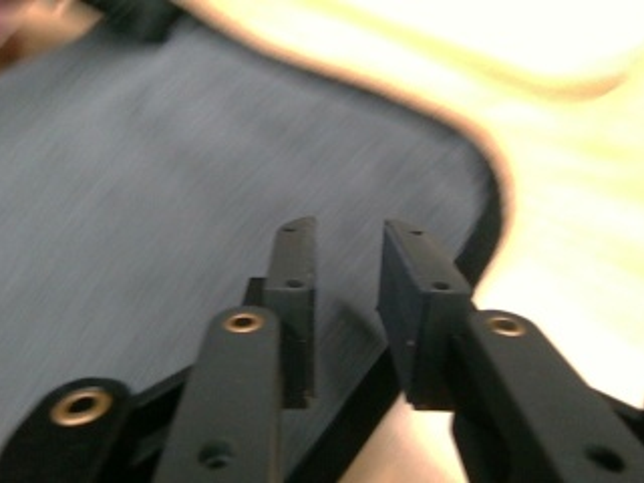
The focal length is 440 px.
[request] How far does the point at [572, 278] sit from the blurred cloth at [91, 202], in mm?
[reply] ~167 mm
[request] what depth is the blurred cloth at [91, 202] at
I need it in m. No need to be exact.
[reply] ~0.16 m
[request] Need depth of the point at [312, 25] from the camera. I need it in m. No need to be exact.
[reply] ~0.22 m
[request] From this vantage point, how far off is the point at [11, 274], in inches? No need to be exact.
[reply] ~6 in
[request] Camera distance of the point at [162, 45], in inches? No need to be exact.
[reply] ~8 in
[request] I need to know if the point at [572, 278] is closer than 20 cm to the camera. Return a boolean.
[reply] true
